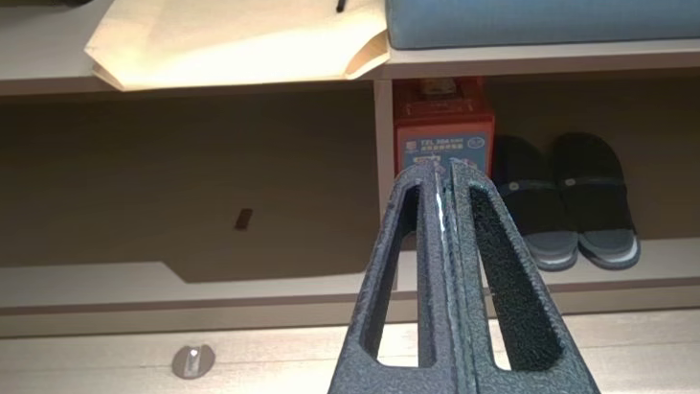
What depth does the camera see the spot at (x=212, y=14) at?
It's roughly 27.2 inches from the lens.

What's the depth to the spot at (x=467, y=50)?
Roughly 24.7 inches.

I'd like the distance from the camera to the spot at (x=674, y=147).
Roughly 39.6 inches.

